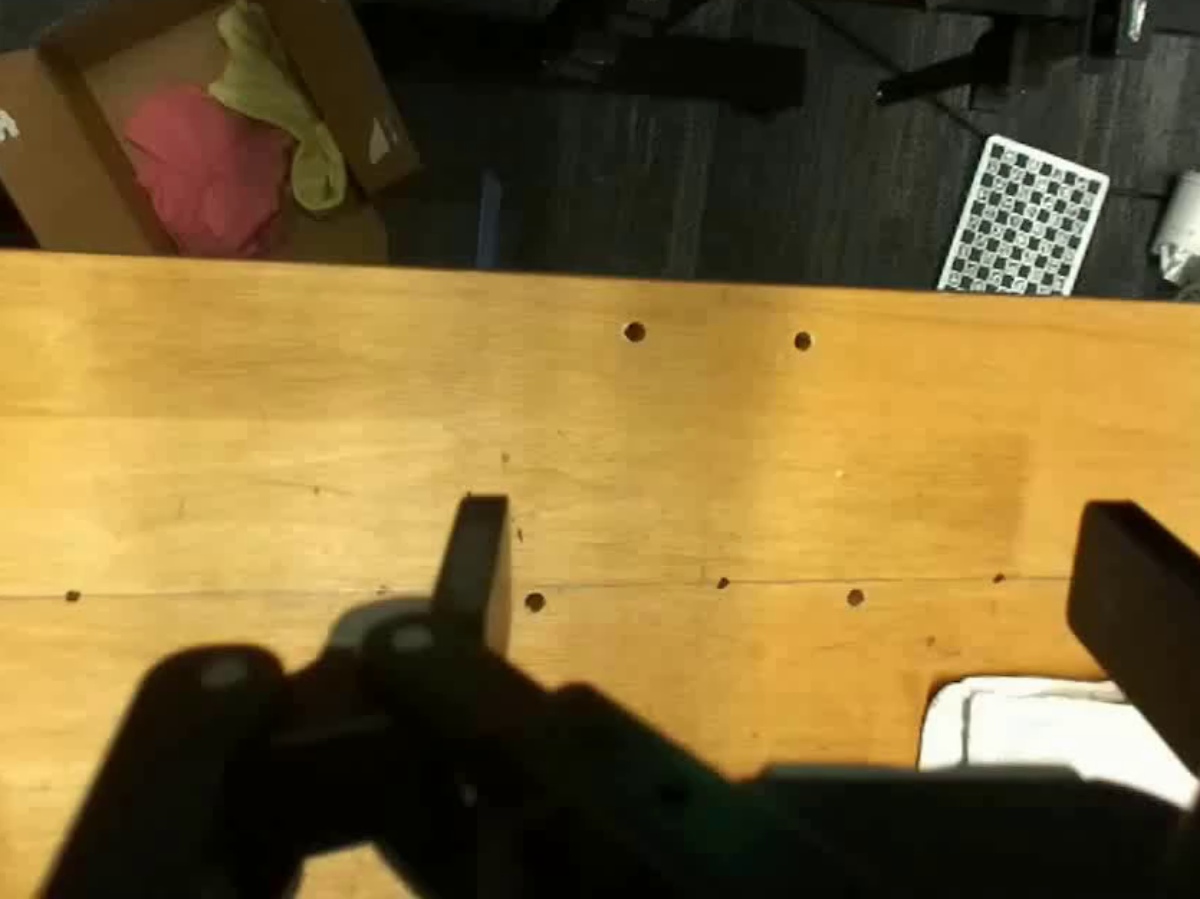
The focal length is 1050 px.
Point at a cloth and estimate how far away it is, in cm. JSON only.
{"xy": [256, 89], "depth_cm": 121.5}
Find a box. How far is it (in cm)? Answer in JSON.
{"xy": [52, 96], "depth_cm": 105.3}
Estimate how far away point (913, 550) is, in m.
0.523
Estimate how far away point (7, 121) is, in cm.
102.1
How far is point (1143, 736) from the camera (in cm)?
56.3
